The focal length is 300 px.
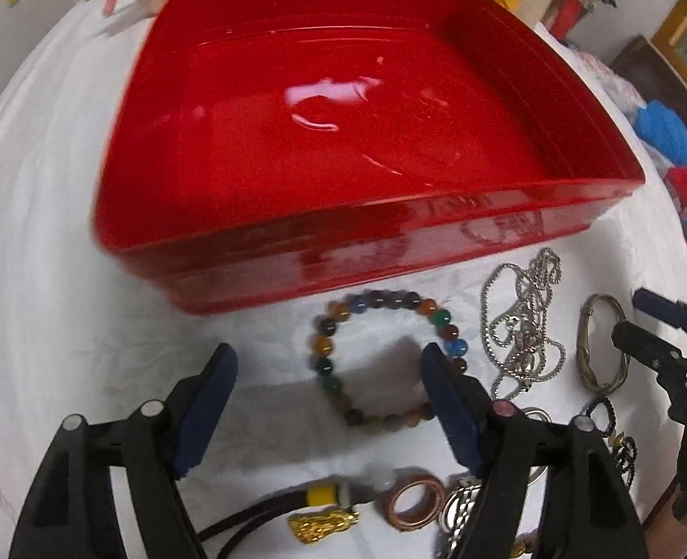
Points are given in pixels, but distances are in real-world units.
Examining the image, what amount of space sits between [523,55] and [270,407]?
281 millimetres

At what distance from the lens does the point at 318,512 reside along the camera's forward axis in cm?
10.1

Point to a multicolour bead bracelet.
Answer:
(328, 343)

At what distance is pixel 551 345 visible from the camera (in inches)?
5.37

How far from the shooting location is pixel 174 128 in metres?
0.14

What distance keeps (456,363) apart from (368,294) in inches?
2.00

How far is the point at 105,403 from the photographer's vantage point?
100 mm

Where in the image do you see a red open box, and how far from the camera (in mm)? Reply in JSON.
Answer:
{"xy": [358, 115], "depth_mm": 163}

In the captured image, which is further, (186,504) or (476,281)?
(476,281)

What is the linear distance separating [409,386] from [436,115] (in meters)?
0.17

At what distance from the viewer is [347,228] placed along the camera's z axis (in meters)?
0.07

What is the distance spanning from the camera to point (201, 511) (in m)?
0.09

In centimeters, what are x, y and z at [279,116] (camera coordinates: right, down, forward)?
(-3.7, -9.4, 15.6)

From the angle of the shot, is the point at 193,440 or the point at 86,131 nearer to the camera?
the point at 193,440

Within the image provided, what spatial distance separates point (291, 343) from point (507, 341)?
0.340ft

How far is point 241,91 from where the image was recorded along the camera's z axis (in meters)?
0.16

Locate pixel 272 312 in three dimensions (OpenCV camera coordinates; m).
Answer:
(-0.030, 0.014, 0.124)

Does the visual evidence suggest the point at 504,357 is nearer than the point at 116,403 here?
No

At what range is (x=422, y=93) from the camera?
0.18 m

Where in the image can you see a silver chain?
[526,334]

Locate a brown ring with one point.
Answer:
(415, 504)
